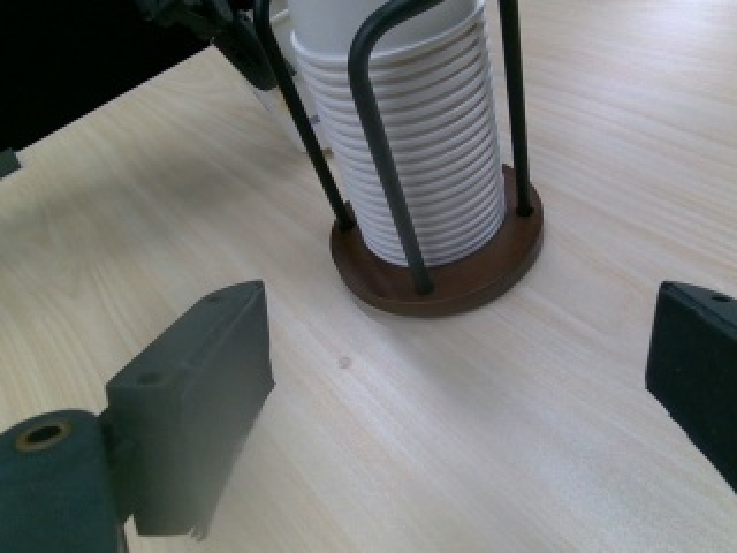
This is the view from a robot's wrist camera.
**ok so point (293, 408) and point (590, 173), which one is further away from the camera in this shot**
point (590, 173)

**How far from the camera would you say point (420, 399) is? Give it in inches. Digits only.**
7.9

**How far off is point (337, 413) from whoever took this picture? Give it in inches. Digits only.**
8.1

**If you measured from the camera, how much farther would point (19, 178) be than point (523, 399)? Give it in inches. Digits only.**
9.6

